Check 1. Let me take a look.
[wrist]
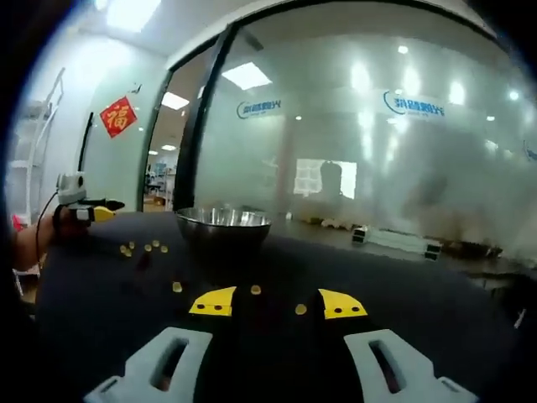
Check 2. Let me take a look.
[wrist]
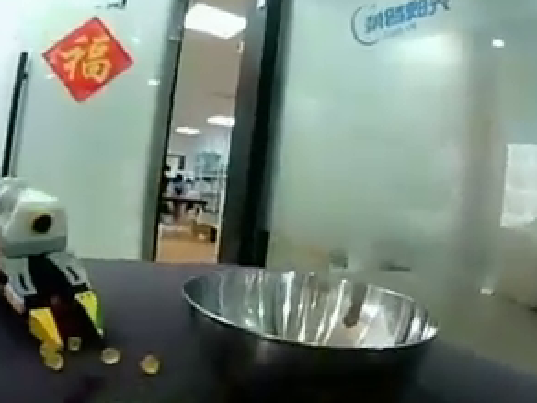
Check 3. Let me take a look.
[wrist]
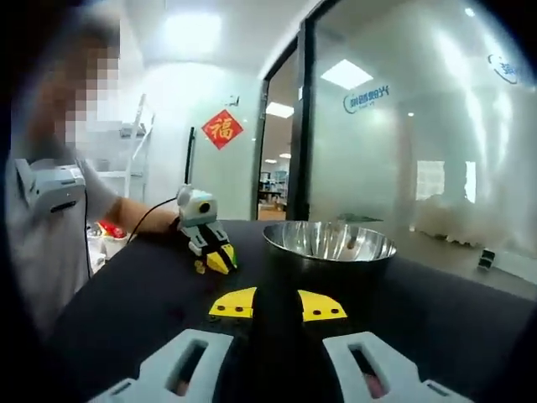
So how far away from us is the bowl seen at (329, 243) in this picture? 29.9cm
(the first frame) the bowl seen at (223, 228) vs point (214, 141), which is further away point (214, 141)
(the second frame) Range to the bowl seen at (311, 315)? 34.1cm
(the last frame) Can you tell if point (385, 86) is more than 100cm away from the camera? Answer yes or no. no
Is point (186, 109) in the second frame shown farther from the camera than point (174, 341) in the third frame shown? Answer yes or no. yes
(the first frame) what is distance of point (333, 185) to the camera 59.5cm
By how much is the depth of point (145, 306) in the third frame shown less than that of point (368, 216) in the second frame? 55.7cm
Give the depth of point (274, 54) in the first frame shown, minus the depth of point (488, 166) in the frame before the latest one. 18.1cm
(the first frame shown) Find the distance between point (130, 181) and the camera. 129.5cm
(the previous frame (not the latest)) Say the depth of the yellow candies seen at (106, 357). 30.7cm
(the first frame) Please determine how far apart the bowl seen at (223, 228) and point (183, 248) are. 16.4cm
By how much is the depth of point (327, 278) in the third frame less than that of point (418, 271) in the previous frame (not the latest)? 43.0cm
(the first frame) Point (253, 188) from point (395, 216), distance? 56.0cm
